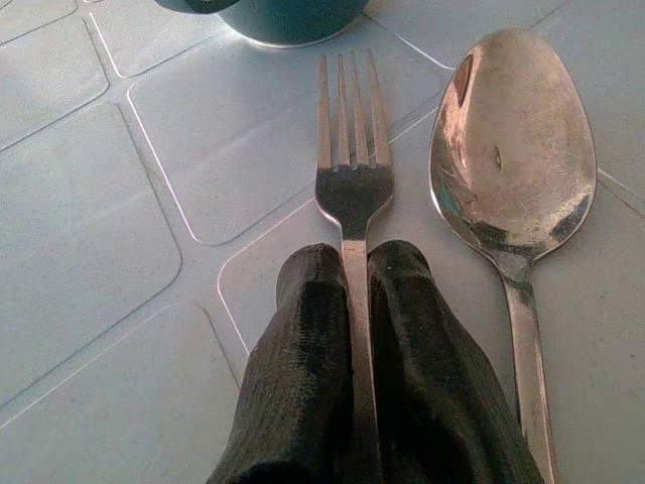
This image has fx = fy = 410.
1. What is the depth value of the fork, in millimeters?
124
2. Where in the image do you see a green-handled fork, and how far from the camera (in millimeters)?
not found
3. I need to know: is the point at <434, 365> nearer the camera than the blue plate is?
not found
